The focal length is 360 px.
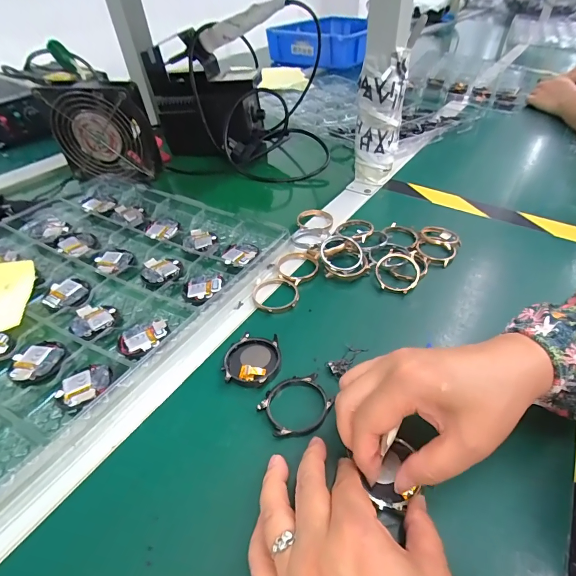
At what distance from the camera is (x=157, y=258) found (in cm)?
43.4

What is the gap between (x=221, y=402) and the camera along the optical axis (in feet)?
0.90

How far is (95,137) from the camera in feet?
1.85

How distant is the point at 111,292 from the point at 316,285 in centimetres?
21.1

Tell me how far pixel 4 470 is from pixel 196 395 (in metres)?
0.12

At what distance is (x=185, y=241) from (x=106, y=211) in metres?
0.13

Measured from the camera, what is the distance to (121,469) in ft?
0.79

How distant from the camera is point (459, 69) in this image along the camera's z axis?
4.090 ft

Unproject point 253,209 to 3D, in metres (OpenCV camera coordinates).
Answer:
(-0.062, -0.152, 0.759)

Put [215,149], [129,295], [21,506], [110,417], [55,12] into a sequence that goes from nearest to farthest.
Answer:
[21,506], [110,417], [129,295], [215,149], [55,12]

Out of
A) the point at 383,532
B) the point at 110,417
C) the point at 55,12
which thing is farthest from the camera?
the point at 55,12

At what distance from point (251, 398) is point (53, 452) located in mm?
136

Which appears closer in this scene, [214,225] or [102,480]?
[102,480]

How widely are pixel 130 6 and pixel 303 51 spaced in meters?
0.61

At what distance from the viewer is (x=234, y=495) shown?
21.9 centimetres

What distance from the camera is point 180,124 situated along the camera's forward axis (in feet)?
2.12

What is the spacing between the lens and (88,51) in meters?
1.08

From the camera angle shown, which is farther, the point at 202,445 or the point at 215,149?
the point at 215,149

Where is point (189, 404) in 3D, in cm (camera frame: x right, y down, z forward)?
(-7.3, 9.1, 27.4)

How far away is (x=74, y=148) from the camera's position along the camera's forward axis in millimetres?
578

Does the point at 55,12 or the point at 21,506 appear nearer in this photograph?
the point at 21,506

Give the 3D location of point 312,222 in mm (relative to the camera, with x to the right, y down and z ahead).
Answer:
(36, -82, 481)

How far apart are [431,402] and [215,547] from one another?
5.95 inches
